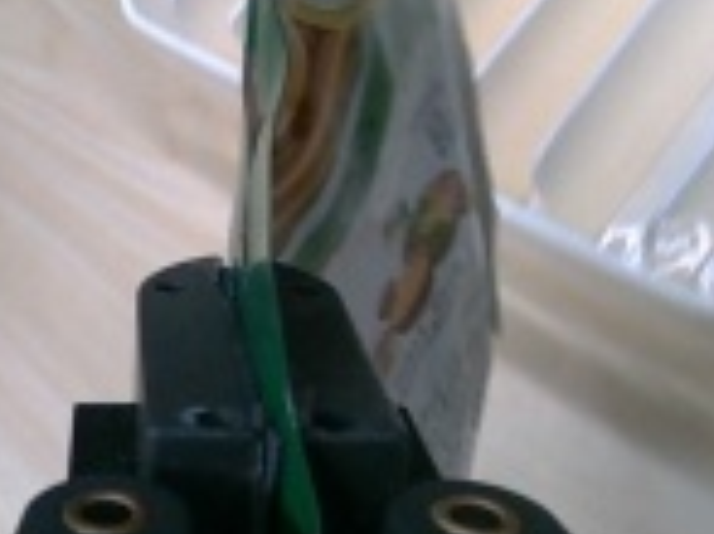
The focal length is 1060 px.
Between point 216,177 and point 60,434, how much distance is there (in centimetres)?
10.1

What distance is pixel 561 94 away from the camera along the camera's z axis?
0.30 meters

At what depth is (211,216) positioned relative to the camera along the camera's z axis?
35.4cm

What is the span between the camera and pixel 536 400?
300 mm

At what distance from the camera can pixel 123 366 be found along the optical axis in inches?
13.29

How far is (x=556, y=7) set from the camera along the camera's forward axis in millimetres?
282

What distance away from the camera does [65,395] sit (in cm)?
33.9

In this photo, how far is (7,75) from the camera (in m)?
0.41

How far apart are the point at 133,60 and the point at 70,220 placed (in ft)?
0.23

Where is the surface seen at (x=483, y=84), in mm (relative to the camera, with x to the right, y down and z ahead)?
(29, -45, 274)

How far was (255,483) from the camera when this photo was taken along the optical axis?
0.259ft

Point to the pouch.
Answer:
[361,138]

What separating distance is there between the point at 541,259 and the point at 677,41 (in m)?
0.07

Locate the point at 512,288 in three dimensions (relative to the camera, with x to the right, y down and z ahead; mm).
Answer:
(41, 6, 314)
